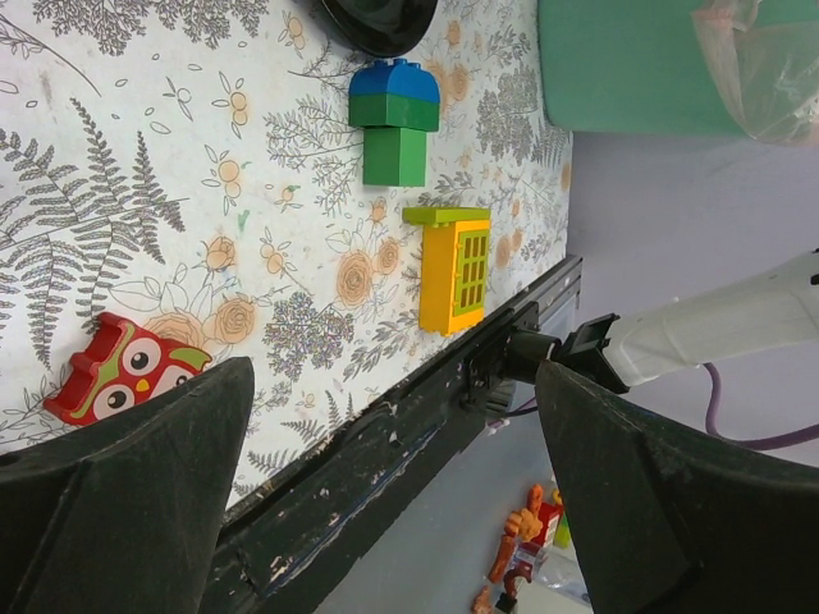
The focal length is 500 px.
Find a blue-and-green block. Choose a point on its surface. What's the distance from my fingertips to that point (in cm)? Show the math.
Where the fingertips would meet: pixel (394, 372), depth ≈ 14.9 cm
Blue-and-green block: pixel (393, 150), depth ≈ 33.5 cm
Forward = object depth - fingertip depth = 33.5 - 14.9 = 18.6 cm
Right of the fingertips ≈ -0.3 cm
Down from the fingertips ≈ -12.6 cm
Total distance = sqrt(forward^2 + right^2 + down^2) = sqrt(18.6^2 + (-0.3)^2 + (-12.6)^2) = 22.5 cm
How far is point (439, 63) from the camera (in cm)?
40.6
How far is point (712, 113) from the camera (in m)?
0.489
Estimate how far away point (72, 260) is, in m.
0.210
